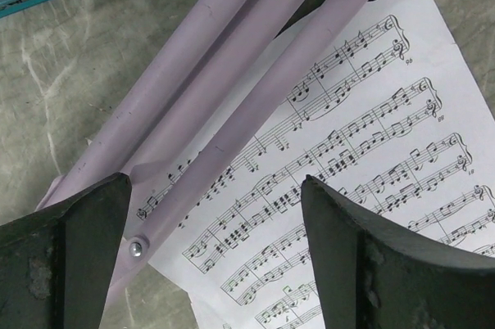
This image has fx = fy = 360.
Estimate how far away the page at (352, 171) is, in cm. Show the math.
True size ≈ 22.7 cm
Endpoints: (155, 267), (487, 107)
Size in pixels = √((487 − 155)² + (267 − 107)²) = 369 px
Distance from the camera = focal length × true size ÷ size in pixels = 360 × 22.7 ÷ 369 = 22.1 cm
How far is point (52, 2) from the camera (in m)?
0.182
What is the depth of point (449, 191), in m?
0.219
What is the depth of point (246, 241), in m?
0.230
